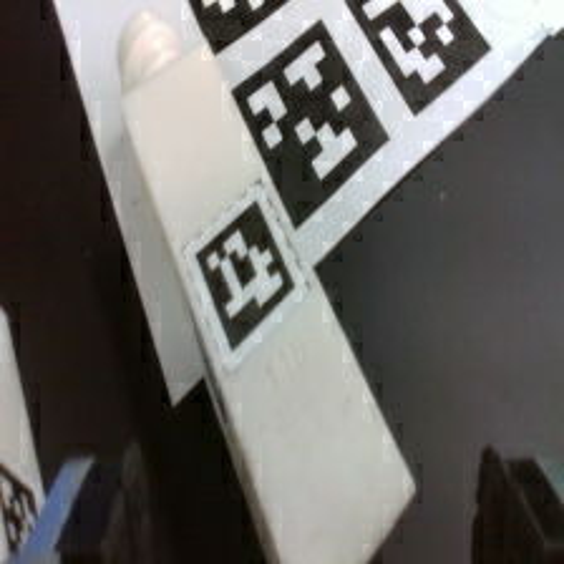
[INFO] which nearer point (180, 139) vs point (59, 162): point (180, 139)
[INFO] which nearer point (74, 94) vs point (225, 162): point (225, 162)
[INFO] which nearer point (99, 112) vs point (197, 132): point (197, 132)
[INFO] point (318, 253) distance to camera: 5.7 inches
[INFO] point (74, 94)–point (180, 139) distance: 2.9 inches
